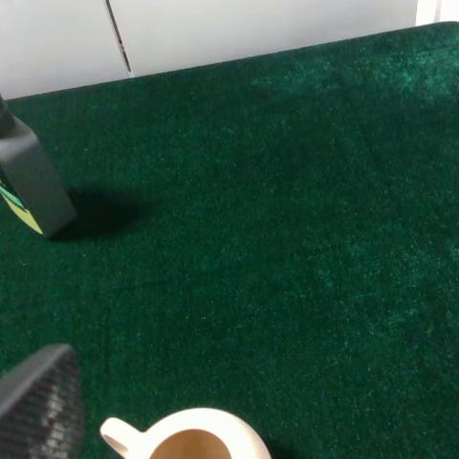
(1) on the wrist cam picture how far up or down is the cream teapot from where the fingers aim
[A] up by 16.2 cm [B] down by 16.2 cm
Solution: B
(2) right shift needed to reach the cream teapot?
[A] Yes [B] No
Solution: B
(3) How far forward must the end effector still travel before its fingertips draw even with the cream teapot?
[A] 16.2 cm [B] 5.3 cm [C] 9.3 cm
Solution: A
